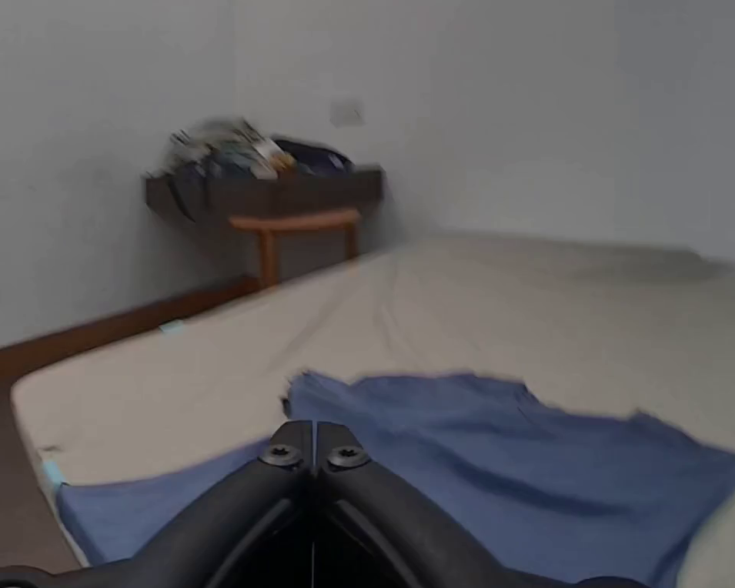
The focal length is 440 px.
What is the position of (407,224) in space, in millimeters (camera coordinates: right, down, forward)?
(158, -268, 1686)

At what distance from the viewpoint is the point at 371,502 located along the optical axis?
7.9cm

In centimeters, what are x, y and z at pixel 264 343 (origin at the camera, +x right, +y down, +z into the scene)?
(-16.3, 8.2, 68.9)

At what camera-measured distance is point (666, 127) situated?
1045 mm

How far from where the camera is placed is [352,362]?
64.0 cm

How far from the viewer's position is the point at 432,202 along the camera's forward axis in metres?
1.593

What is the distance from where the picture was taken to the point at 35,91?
136.9cm

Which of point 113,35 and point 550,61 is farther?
point 113,35

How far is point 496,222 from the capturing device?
1467mm

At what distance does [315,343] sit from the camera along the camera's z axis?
0.694 m

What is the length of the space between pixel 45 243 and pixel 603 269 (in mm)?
2085

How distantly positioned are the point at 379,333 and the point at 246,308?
26.7 cm

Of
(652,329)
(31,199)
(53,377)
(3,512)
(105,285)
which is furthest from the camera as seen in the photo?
(105,285)

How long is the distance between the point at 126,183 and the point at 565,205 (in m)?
1.895

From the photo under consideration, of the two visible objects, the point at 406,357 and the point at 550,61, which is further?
the point at 550,61

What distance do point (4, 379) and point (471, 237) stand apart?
82.81 inches

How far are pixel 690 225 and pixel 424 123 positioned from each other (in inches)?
38.49

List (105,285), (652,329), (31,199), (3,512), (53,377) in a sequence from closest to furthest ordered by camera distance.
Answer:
(53,377)
(652,329)
(3,512)
(31,199)
(105,285)

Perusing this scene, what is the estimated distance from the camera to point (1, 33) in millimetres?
1155

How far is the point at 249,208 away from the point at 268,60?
0.905 meters

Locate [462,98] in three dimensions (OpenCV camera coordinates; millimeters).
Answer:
(344, -663, 1394)

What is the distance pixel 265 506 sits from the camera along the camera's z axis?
78 mm

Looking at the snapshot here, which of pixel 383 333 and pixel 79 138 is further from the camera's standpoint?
pixel 79 138
